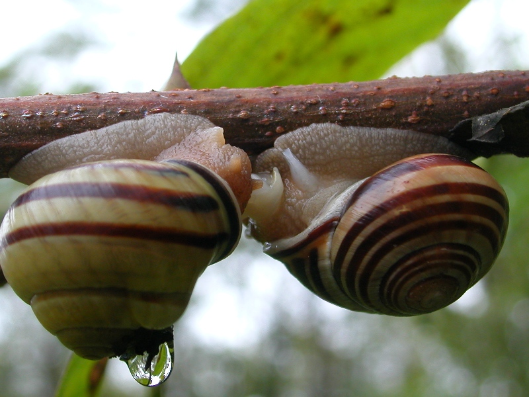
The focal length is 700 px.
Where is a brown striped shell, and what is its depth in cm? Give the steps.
Location: (392, 232)
Opposite edges: (253, 234), (507, 222)
Size in the image = √((507 − 253)² + (234 − 222)²) = 254 px
Physical size ≈ 2.2 cm
Distance from the camera = focal length × physical size / size in the image = 700 × 2.2 / 254 = 6.1 cm
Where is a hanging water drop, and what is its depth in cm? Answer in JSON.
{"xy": [149, 355], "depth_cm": 5.9}
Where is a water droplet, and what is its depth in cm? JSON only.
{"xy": [152, 366], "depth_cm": 6.0}
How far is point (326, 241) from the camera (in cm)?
6.5
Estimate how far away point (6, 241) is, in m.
0.055
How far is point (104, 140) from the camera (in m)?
0.063
